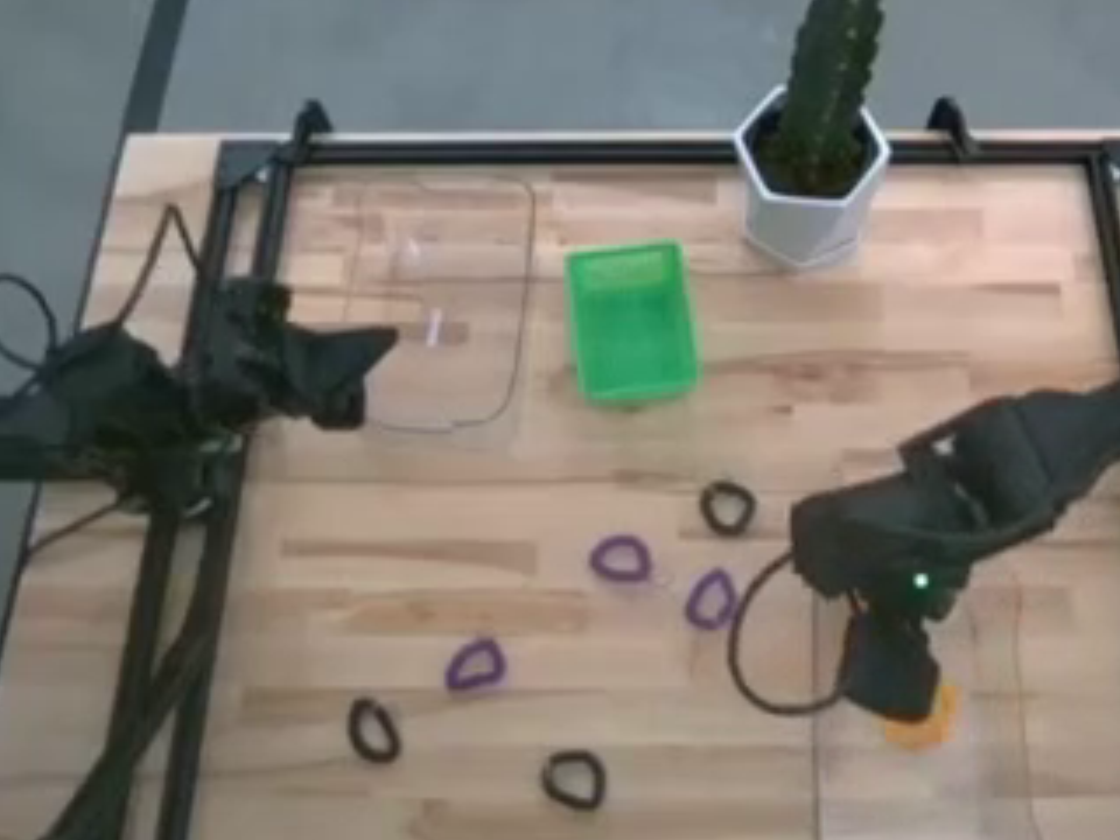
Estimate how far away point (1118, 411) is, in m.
0.639
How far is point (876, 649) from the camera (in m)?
0.725
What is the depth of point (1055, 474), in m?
0.628
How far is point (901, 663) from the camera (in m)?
0.721
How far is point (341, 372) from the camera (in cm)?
81.7
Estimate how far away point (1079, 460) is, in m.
0.630
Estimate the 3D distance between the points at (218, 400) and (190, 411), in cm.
2.3
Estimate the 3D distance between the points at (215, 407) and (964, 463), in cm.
53.3
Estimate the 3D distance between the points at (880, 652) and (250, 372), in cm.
45.5
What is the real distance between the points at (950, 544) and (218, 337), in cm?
49.5
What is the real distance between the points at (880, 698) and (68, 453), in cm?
60.6
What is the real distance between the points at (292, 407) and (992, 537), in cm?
51.5
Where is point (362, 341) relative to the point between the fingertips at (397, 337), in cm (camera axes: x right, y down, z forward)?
-2.4, 0.2, -1.0
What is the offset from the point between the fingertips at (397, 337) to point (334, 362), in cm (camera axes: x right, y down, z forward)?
-4.3, 1.8, -1.4
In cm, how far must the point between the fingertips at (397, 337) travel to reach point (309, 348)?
6.4
